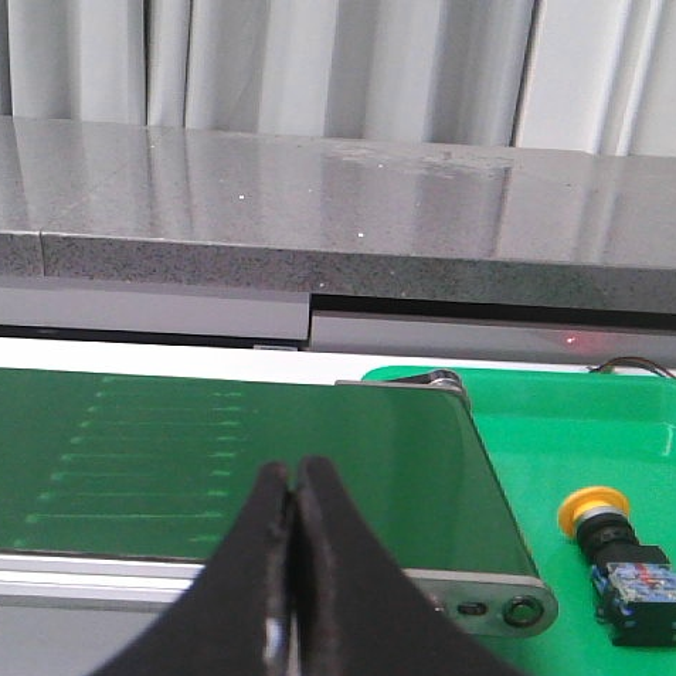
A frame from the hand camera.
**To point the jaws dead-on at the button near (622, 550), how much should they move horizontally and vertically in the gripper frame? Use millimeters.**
159 mm right, 157 mm down

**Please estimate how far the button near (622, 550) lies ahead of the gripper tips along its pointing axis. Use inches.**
7.5 in

